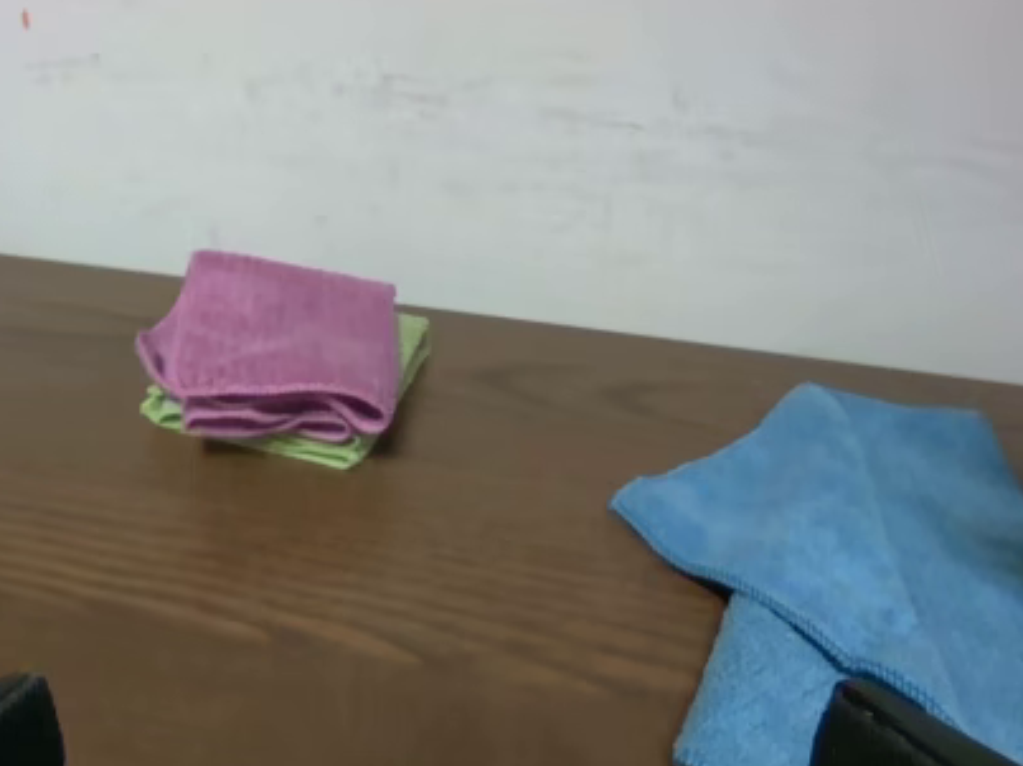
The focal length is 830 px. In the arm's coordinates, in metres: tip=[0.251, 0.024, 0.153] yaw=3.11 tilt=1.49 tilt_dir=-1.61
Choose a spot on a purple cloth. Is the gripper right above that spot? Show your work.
Purple cloth: pixel (275, 343)
Where the gripper would land: below the image
Error right in the image ≈ -0.071 m
Error up in the image ≈ 0.324 m
Image right, in the arm's axes = (cos(yaw), sin(yaw)) = (cos(3.11), sin(3.11)) = (-1.000, 0.032)
Image up, in the arm's axes = (-sin(yaw), cos(yaw)) = (-0.032, -1.000)
Move = error right × image right + error up × image up = -0.071 × (-1.000, 0.032) + 0.324 × (-0.032, -1.000) = (0.061, -0.326) m
New position = tip + move = (0.251, 0.024) + (0.061, -0.326) = (0.312, -0.302) m
Distance to move = √(0.061² + (-0.326)²) = 0.332 m
Lined up (within 0.02 m)? 0.332 ≥ 0.02, so no
